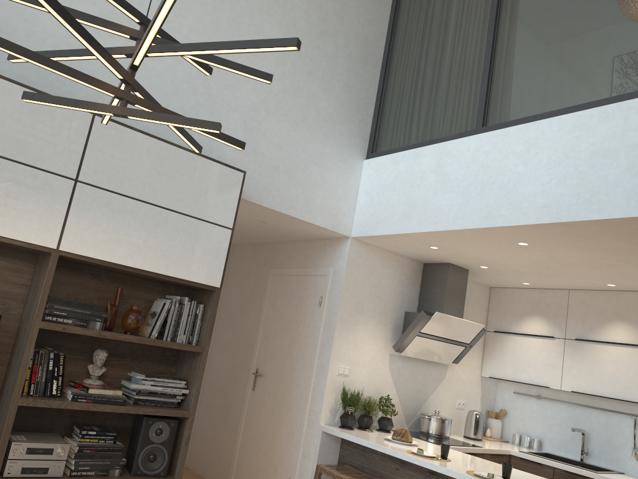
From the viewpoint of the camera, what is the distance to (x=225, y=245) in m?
3.57

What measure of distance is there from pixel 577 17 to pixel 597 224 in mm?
1428

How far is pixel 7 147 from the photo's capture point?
2806mm

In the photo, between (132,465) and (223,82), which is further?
(223,82)

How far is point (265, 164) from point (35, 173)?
1.72 metres

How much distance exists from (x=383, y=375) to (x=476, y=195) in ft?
6.29

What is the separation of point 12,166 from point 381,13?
355 centimetres

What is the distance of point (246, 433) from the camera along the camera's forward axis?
16.9 ft

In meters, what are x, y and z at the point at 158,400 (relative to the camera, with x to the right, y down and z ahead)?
(-0.97, 0.98, 3.35)

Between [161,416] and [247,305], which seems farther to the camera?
[247,305]

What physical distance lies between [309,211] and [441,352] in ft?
6.26

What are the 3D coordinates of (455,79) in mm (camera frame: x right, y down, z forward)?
(1067, -1247, 4311)

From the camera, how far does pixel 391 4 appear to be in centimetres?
517

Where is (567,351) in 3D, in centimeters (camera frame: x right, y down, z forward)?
(231, 104, 515)

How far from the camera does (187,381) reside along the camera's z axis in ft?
11.5

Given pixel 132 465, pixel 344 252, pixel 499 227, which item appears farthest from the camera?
pixel 344 252

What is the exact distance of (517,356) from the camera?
18.1ft

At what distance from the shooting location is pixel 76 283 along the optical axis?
330 cm

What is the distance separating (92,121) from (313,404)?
2.76m

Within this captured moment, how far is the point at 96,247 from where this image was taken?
10.0ft

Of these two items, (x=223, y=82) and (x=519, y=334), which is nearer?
(x=223, y=82)

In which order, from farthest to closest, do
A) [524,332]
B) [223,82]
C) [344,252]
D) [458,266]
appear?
[524,332] → [458,266] → [344,252] → [223,82]

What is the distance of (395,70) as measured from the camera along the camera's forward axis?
4907 millimetres
